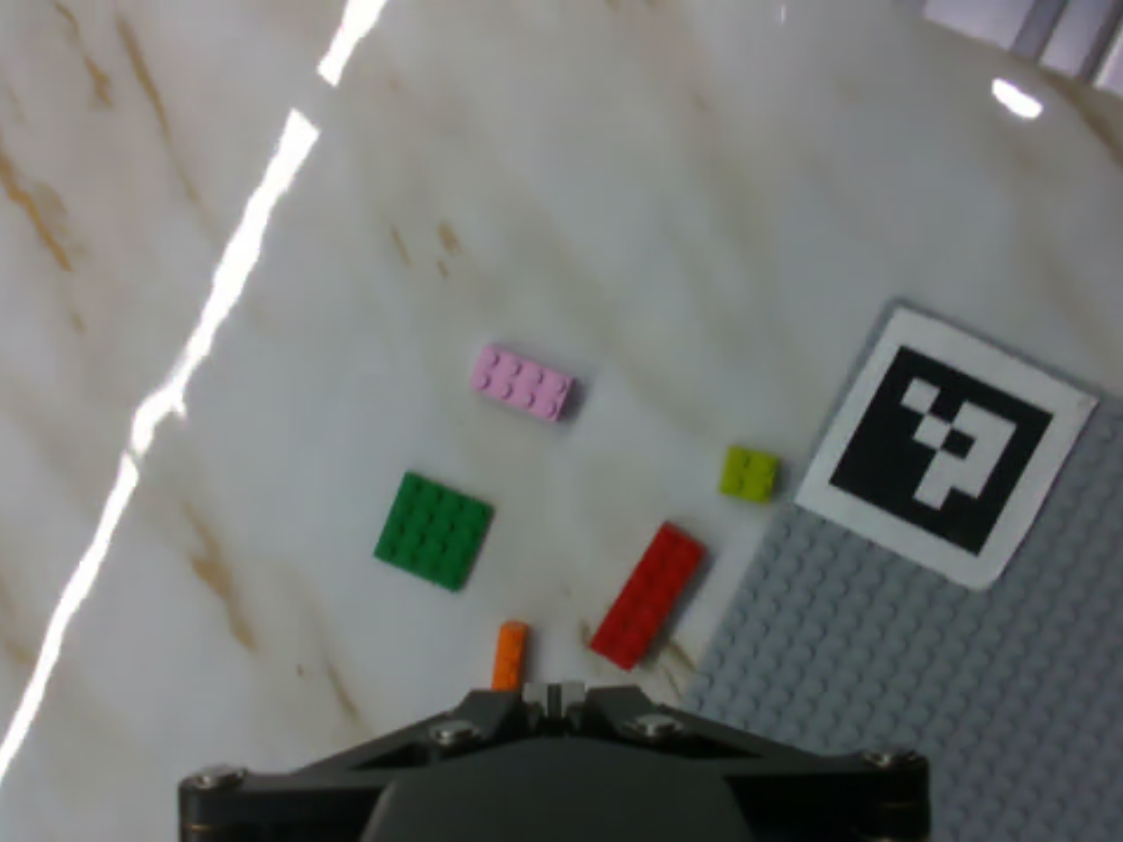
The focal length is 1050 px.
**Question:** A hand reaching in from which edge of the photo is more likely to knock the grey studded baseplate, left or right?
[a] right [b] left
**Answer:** a

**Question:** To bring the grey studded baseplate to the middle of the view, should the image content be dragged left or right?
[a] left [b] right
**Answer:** a

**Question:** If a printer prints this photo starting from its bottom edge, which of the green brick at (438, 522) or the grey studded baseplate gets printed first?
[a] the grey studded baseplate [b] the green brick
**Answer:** a

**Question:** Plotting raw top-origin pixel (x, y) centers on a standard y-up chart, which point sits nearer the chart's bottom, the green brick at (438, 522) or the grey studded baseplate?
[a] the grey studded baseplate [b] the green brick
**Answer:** b

